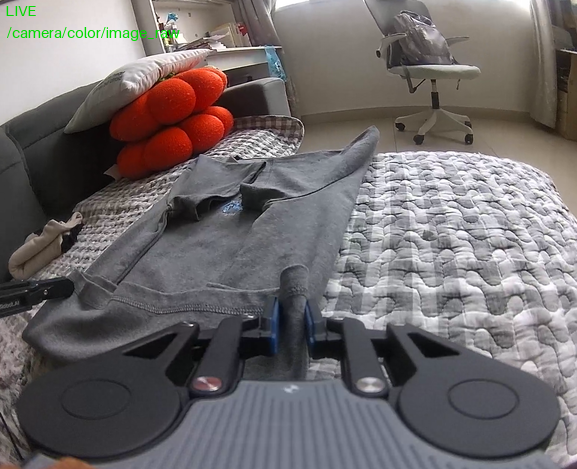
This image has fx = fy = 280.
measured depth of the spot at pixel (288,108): 92.0 centimeters
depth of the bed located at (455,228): 20.9 centimeters
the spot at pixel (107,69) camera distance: 97.1 centimeters
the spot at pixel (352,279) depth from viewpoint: 20.0 centimeters
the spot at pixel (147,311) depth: 16.8 centimeters
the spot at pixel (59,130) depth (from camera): 63.5 centimeters
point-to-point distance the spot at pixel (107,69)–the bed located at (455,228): 151.1 centimeters
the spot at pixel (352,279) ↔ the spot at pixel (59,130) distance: 98.6 centimeters
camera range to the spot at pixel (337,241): 23.1 centimeters
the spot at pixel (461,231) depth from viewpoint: 20.5 centimeters
